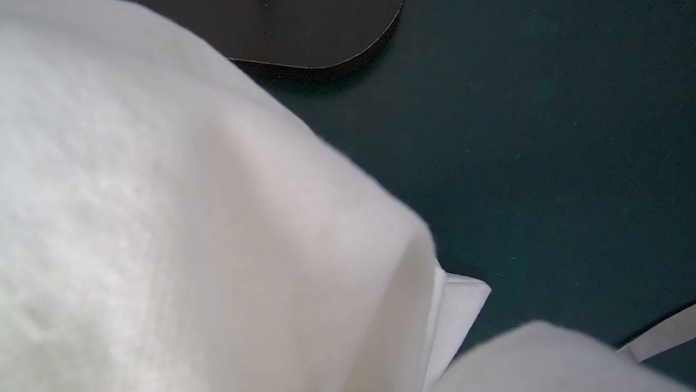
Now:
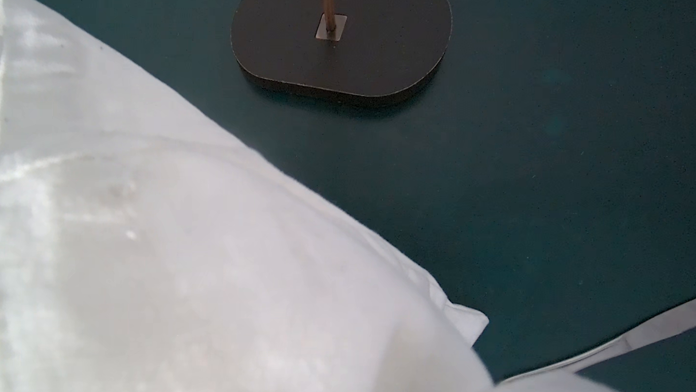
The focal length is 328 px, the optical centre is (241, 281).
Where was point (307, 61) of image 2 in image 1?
[236, 25]
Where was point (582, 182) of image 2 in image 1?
[575, 159]
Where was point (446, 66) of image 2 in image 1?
[407, 20]
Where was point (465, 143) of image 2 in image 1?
[434, 118]
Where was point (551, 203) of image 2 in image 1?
[540, 188]
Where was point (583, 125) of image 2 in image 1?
[575, 86]
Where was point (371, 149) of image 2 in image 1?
[321, 133]
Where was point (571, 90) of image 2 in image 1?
[559, 42]
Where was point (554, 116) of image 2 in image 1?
[540, 77]
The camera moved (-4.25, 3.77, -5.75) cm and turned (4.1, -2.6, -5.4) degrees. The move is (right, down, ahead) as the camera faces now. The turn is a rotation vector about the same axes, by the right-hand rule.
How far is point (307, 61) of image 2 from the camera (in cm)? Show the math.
In image 1: (236, 25)
Lens distortion: small, but non-square pixels can throw off triangulation
Estimated depth ≈ 33.6 cm
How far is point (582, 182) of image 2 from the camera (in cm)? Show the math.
In image 1: (575, 159)
Lens distortion: small, but non-square pixels can throw off triangulation
Estimated depth ≈ 27.3 cm
